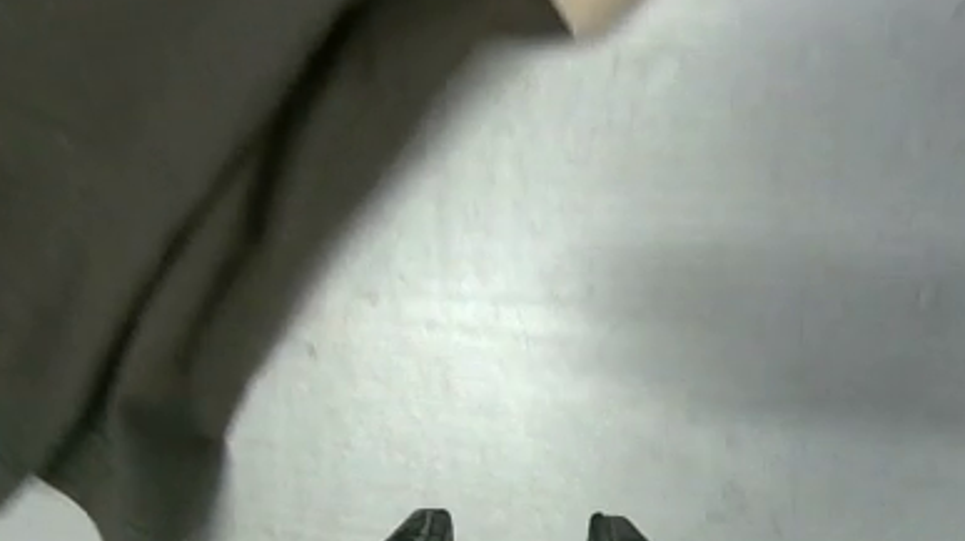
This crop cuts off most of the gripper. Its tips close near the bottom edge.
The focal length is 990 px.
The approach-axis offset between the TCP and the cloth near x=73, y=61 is 3.9 in.
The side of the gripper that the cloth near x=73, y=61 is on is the left.
